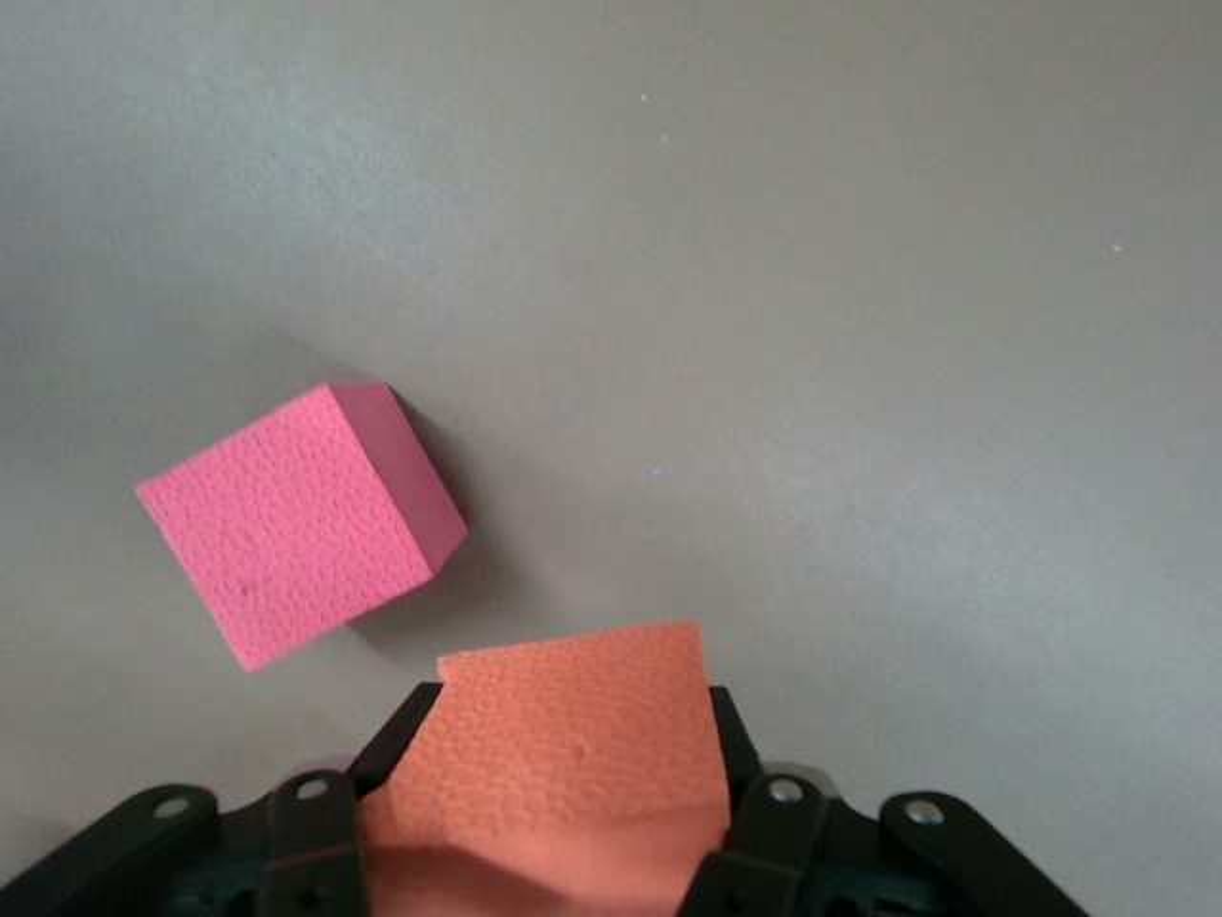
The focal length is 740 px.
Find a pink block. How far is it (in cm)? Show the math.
Pixel: (316, 514)
Opposite edges: (194, 581), (425, 454)
Size in pixels = √((425 − 194)² + (581 − 454)²) = 264 px
True size ≈ 7.8 cm
Depth = focal length × true size / size in pixels = 740 × 7.8 / 264 = 21.9 cm
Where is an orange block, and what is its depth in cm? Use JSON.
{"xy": [558, 788], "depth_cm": 10.8}
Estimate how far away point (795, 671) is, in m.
0.273
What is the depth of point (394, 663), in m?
0.268
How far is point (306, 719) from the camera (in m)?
0.270
